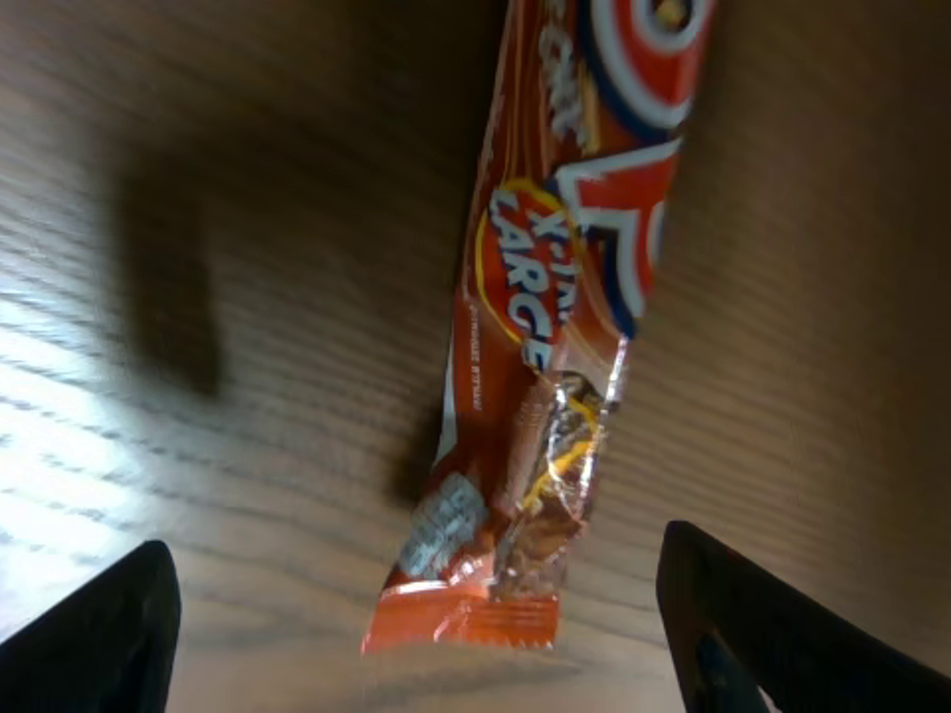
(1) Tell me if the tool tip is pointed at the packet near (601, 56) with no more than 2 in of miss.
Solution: No.
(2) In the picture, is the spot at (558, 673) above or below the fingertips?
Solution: Below.
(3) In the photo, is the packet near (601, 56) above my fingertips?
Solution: Yes.
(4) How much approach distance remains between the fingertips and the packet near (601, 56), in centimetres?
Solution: 2.6 cm.
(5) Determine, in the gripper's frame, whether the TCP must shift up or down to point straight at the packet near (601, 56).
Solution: Up.
